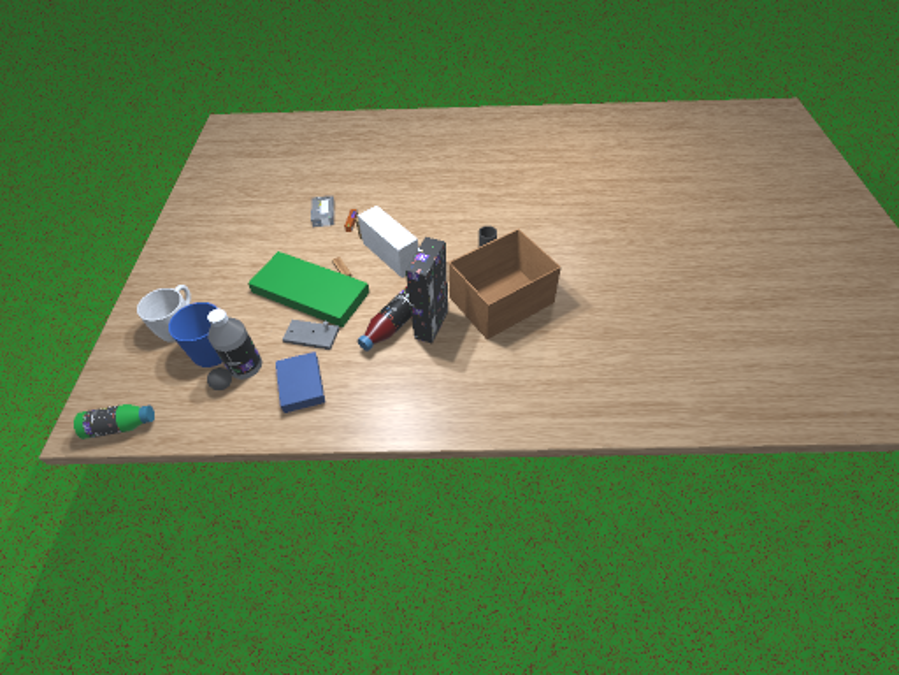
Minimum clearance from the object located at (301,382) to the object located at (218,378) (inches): 3 inches
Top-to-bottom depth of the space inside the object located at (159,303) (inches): 3 inches
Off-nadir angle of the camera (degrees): 38 degrees
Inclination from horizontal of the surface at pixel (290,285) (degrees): 0 degrees
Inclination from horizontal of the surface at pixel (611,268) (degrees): 0 degrees
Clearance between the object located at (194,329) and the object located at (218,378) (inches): 1 inch
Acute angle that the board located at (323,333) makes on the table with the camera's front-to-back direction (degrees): 76 degrees
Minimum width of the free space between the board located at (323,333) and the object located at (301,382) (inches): 1 inch
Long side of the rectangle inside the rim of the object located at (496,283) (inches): 7 inches
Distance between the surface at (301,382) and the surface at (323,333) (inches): 5 inches
